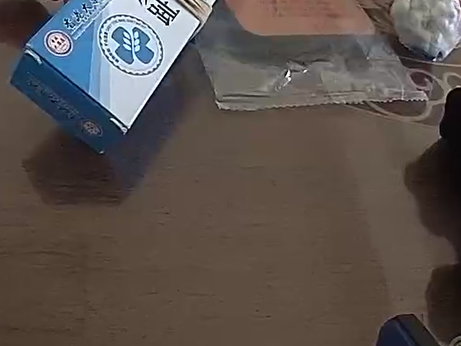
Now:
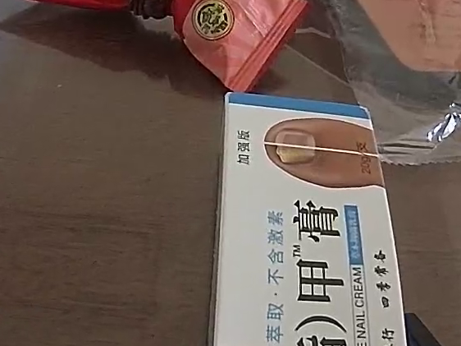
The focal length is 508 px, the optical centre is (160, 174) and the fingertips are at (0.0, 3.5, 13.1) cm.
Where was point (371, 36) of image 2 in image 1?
[223, 12]
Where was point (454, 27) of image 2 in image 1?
[302, 1]
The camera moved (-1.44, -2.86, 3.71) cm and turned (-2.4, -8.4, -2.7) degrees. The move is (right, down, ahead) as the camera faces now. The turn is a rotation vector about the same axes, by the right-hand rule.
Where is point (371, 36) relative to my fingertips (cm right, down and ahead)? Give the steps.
Match in image 1: (223, 12)
Lens distortion: too large to triangulate
Estimated depth ≈ 17.0 cm
Right of the camera ≈ 7.8 cm
Down from the camera ≈ -5.1 cm
From the fingertips = (right, down, depth) − fingertips = (7.8, -5.1, 17.0) − (0.0, 3.5, 13.1) = (7.8, -8.6, 3.9) cm
If I closed now, would that point be between the fingertips? no
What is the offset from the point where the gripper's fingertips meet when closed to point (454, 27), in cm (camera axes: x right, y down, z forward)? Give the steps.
Match in image 1: (302, 1)
Lens distortion: too large to triangulate
Estimated depth ≈ 17.8 cm
Right of the camera ≈ 12.1 cm
Down from the camera ≈ -6.1 cm
From the fingertips = (right, down, depth) − fingertips = (12.1, -6.1, 17.8) − (0.0, 3.5, 13.1) = (12.1, -9.6, 4.7) cm
If I closed now, would that point be between the fingertips? no
